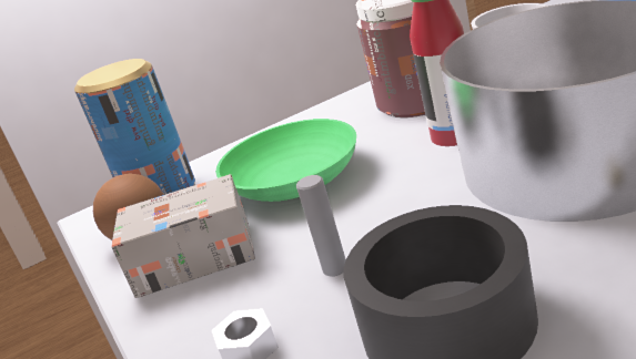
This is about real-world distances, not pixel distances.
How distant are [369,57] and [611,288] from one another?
0.33m

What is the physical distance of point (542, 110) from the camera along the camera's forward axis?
0.41m

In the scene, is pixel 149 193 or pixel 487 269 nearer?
pixel 487 269

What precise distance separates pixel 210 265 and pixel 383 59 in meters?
0.25

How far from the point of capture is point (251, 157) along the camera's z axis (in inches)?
24.67

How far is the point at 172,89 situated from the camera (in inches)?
40.48

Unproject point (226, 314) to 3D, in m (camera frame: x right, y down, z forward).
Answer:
(-0.059, 0.087, 0.458)

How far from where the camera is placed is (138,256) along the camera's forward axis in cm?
48.8

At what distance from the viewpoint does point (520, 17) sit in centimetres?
54.4

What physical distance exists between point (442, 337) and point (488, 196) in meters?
0.17

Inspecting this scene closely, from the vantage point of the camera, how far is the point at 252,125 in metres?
1.11

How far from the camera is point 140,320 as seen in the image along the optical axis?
0.48 meters

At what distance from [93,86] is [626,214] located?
0.41 meters

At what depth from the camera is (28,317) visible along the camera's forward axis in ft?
6.75

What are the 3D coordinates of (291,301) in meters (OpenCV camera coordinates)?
(-0.017, 0.079, 0.451)
